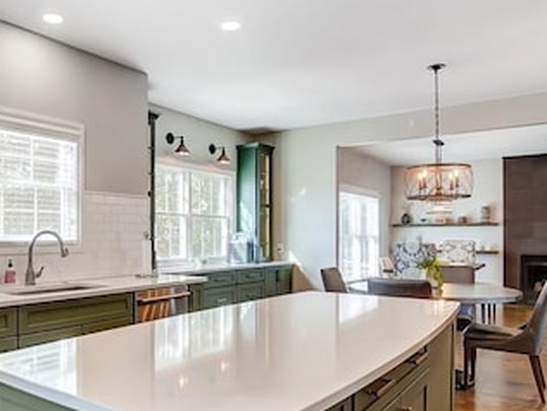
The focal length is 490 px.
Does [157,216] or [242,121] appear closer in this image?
[157,216]

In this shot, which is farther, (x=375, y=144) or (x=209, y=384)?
(x=375, y=144)

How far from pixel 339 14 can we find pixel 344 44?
1.81 feet

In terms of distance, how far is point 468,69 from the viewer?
477cm

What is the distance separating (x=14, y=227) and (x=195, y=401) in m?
2.68

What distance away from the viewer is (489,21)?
3763mm

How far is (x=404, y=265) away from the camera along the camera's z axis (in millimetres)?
9687

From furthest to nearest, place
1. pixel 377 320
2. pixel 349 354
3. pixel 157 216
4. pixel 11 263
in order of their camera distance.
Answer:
pixel 157 216, pixel 11 263, pixel 377 320, pixel 349 354

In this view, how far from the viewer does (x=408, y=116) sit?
6.27 m

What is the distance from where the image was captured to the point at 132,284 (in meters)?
3.47

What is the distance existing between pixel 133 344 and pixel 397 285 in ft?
9.87

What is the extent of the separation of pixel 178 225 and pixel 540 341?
353 cm

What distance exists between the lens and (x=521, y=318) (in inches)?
324

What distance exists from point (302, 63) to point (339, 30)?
0.69 metres

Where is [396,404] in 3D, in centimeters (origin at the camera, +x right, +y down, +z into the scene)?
(38, 65, 167)

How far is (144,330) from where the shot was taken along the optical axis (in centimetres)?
178

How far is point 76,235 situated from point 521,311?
7783mm

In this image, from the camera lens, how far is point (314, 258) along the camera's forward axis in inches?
263

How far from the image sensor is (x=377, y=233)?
978 centimetres

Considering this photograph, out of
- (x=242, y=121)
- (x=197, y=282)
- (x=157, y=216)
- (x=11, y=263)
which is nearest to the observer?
(x=11, y=263)

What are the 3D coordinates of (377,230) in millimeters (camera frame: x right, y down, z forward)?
(1845, 497, 9776)

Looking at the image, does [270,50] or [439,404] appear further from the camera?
[270,50]

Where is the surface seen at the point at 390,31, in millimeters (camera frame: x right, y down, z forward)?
(794, -1229, 3835)
